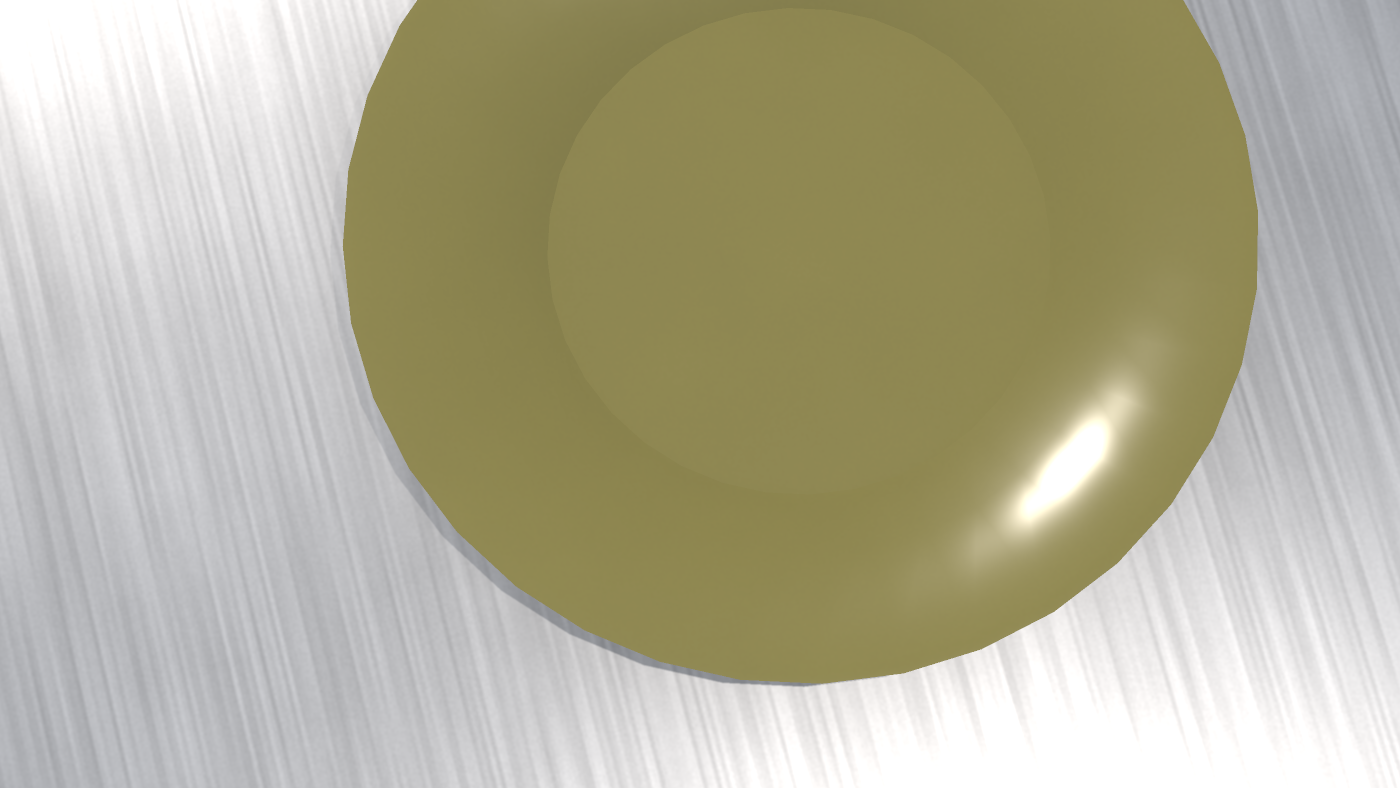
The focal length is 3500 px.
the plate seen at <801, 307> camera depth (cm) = 59.1
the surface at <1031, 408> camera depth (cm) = 58.5
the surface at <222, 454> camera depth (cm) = 59.0
